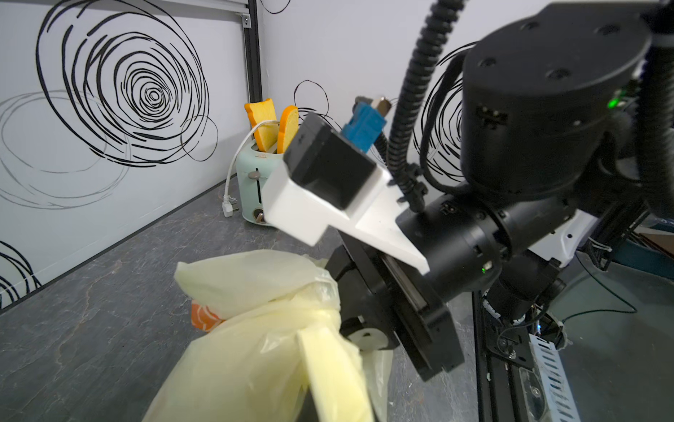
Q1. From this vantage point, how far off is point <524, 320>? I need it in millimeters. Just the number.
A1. 448

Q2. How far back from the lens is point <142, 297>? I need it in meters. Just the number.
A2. 0.417

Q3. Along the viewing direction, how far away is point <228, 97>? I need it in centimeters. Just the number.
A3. 72.8

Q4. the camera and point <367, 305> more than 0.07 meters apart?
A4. yes

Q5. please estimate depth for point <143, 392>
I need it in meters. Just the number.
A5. 0.313

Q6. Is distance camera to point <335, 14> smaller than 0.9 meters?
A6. yes

